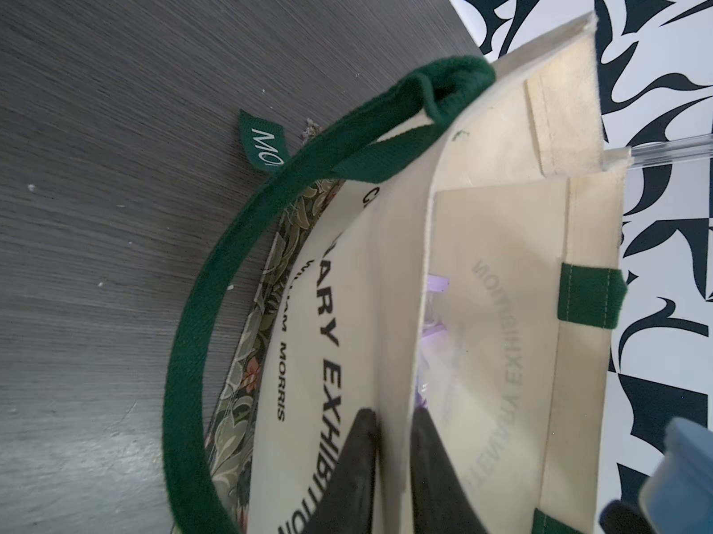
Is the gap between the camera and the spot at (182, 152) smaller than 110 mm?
nope
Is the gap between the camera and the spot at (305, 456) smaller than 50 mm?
nope
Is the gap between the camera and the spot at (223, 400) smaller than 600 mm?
yep
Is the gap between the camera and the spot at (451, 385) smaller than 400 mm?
yep
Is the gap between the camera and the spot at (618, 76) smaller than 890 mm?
yep
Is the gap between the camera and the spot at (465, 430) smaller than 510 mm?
yep
